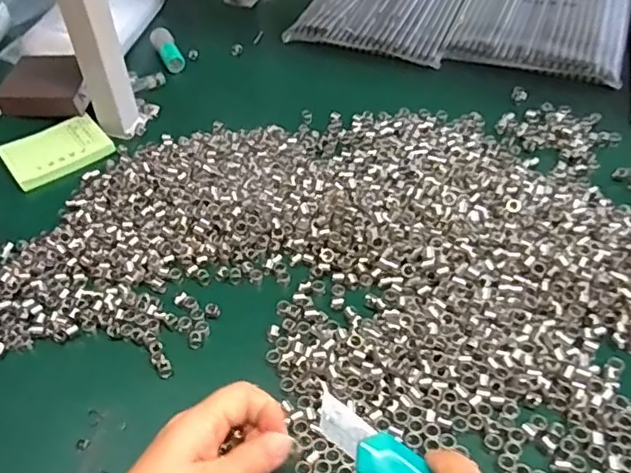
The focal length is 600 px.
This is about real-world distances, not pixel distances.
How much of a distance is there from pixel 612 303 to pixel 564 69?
13.09 inches

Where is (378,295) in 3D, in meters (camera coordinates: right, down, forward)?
(0.047, 0.045, 0.453)

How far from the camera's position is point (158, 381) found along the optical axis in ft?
1.318

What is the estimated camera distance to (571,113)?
0.619m

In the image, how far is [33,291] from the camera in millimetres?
455

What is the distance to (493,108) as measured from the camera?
634 millimetres

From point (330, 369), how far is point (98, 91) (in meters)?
0.377

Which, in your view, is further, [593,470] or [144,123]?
[144,123]

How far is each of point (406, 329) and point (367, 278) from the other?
0.201 feet

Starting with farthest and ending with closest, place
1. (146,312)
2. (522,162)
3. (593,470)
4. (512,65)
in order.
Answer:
(512,65) > (522,162) > (146,312) > (593,470)

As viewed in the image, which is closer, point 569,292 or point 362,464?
point 362,464

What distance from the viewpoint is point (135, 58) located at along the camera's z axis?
2.434ft

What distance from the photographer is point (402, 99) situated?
674mm

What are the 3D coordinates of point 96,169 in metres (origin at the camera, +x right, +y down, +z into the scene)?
(-0.209, -0.063, 0.567)

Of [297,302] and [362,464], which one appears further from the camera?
[297,302]

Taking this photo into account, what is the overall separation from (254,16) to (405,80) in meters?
0.242

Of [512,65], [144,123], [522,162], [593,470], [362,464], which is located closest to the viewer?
[362,464]

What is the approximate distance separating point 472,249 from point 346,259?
0.095m

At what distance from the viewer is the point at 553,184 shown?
53.4 centimetres

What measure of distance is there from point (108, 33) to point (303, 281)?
0.982 feet

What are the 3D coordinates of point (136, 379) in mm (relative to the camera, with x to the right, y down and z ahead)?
(-125, 100, 403)

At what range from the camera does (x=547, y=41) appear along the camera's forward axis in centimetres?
70.9

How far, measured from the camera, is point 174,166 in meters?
0.545
